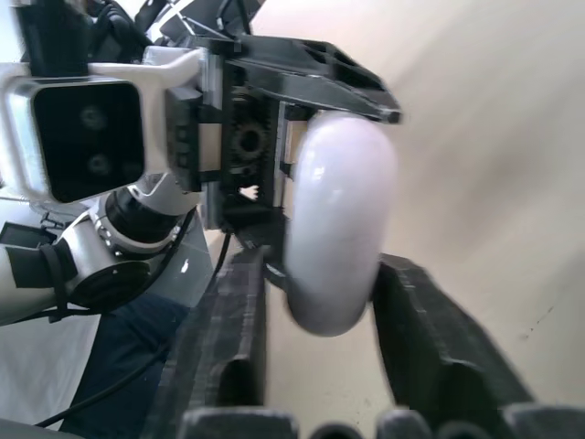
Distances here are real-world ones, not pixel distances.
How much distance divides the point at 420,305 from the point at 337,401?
155 mm

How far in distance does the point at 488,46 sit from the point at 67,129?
24.1 centimetres

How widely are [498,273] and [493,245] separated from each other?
15mm

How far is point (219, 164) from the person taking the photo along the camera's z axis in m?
0.14

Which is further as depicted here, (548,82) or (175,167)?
(548,82)

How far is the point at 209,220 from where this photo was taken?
148 mm

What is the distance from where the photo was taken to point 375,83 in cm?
10.4

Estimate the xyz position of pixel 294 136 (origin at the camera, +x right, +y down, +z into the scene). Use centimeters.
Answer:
(0.0, -3.4, 14.2)

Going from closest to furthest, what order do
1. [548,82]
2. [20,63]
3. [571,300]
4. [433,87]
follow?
[20,63] → [571,300] → [548,82] → [433,87]

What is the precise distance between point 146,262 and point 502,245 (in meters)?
0.28

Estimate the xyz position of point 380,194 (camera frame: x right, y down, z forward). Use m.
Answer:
(0.018, -0.005, 0.073)

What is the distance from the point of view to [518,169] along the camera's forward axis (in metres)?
0.18

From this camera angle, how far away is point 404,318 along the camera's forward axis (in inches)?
2.74

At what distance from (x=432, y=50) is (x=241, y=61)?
0.643 ft

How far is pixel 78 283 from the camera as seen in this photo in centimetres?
29.8

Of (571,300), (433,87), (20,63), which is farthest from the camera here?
(433,87)

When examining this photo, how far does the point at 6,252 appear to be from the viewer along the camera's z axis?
283mm

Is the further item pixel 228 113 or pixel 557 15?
pixel 557 15

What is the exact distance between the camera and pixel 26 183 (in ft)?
0.39

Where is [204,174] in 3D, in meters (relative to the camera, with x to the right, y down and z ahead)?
(-0.035, -0.018, 0.140)

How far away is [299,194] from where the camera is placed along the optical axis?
0.08 metres

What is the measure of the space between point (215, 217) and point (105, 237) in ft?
0.65

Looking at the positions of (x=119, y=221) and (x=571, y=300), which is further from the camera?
(x=119, y=221)
